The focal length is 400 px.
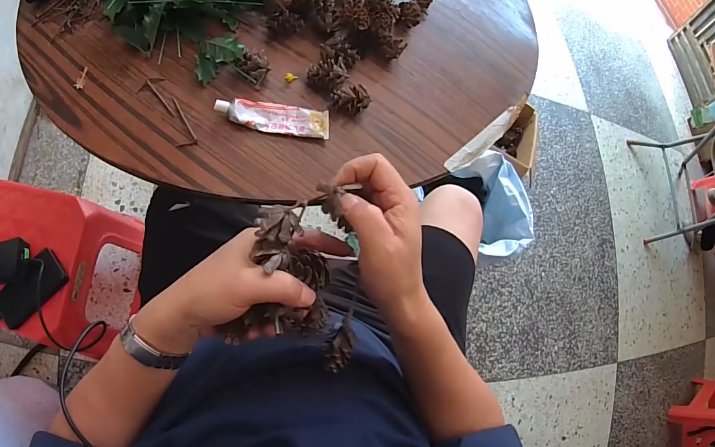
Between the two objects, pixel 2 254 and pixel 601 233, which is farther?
pixel 601 233

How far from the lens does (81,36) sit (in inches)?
15.25

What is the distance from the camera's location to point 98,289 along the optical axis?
3.056ft

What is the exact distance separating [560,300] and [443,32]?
3.642 feet

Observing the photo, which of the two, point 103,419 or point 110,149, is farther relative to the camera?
point 110,149

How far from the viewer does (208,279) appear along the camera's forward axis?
28.2cm

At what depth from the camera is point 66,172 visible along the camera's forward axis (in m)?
0.982

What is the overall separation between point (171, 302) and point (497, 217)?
90.1 cm

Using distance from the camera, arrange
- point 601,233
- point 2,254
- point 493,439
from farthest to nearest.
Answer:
1. point 601,233
2. point 2,254
3. point 493,439

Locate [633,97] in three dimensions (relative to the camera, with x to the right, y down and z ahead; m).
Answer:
(1.530, -0.650, 1.685)

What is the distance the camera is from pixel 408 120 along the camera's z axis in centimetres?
45.9

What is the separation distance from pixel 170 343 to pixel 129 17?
1.253 ft

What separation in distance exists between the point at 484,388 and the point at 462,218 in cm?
35.2

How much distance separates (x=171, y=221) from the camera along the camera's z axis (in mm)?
545

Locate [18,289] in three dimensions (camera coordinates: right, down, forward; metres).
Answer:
(-0.544, 0.111, 0.469)

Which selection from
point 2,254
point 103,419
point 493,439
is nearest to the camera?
point 103,419

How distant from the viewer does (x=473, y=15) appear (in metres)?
0.544

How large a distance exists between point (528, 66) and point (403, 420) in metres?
0.512

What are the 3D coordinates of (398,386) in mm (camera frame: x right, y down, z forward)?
(46, 157, 367)

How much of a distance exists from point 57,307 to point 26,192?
22.8cm

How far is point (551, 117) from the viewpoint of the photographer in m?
1.487

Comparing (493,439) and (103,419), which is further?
(493,439)

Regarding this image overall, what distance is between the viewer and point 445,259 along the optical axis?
615mm
